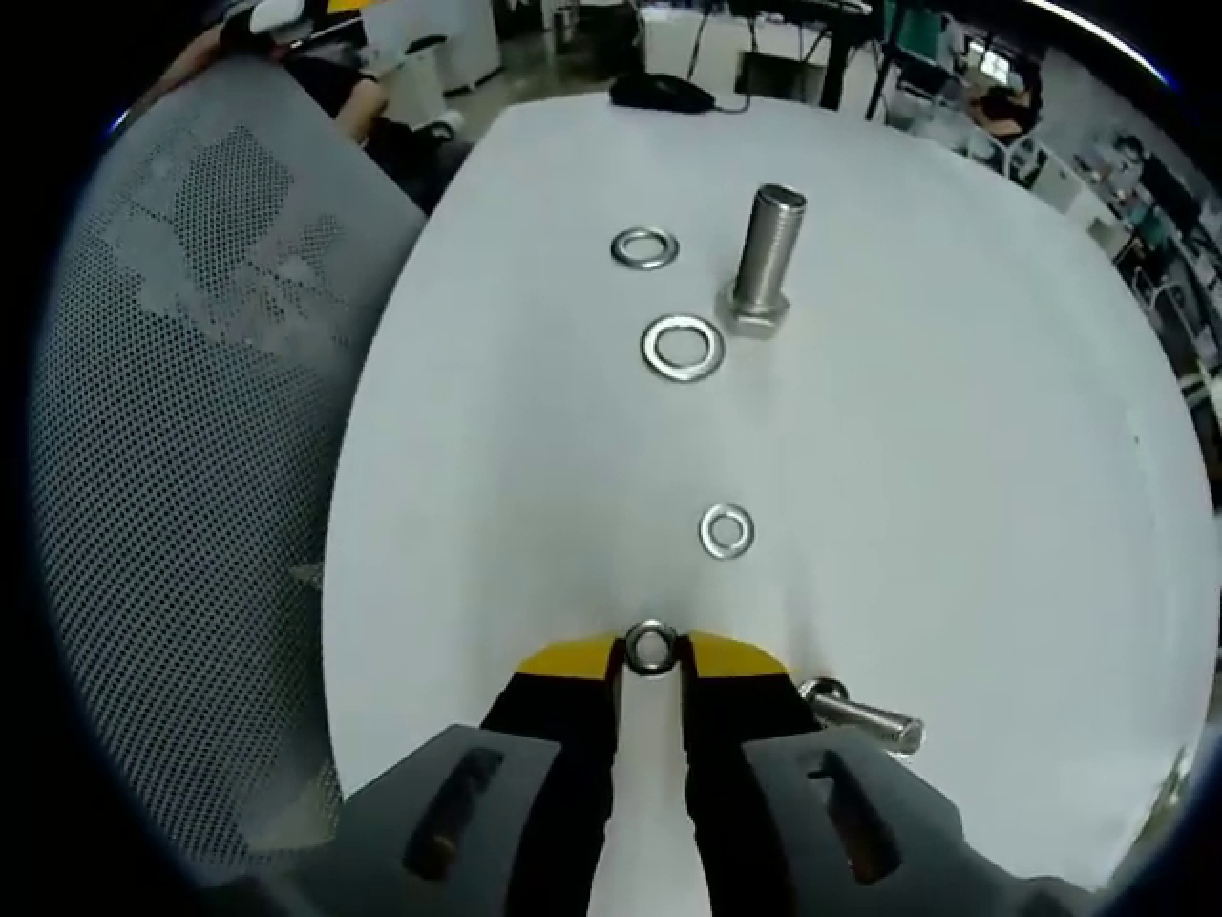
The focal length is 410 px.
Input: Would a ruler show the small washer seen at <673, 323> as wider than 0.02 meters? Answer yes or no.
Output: yes
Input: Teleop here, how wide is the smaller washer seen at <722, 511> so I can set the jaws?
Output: 0.019 meters
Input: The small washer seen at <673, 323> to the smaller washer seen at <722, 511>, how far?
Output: 0.087 meters
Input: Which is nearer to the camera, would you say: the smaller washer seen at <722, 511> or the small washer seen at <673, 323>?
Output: the smaller washer
